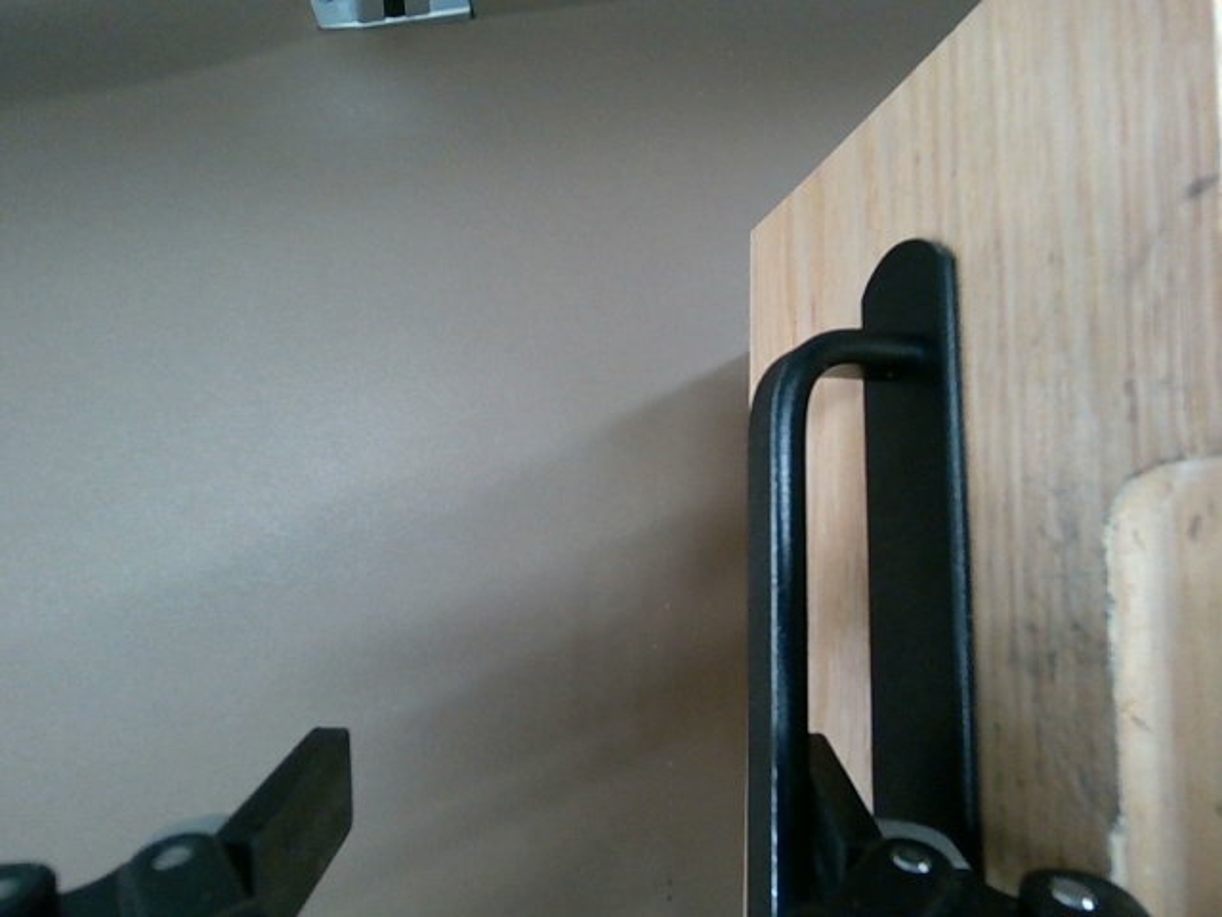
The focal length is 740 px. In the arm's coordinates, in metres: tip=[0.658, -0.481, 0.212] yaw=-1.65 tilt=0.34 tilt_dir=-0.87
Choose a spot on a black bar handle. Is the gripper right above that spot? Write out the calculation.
Black bar handle: pixel (779, 631)
Where the gripper would land: (488, 604)
Error right in the picture ≈ 0.034 m
Error up in the picture ≈ 0.020 m (measured in the arm's xy plane; from this camera angle, the point appears below the landing spot)
Picture right, in the arm's axes = (cos(yaw), sin(yaw)) = (cos(-1.65), sin(-1.65)) = (-0.079, -0.997)
Picture up, in the arm's axes = (-sin(yaw), cos(yaw)) = (0.997, -0.079)
Move = error right × picture right + error up × picture up = 0.034 × (-0.079, -0.997) + 0.020 × (0.997, -0.079) = (0.017, -0.035) m
Goal = tip + move = (0.658, -0.481) + (0.017, -0.035) = (0.675, -0.516) m
Distance to move = √(0.017² + (-0.035)²) = 0.039 m
Lined up (within 0.02 m)? 0.039 ≥ 0.02, so no
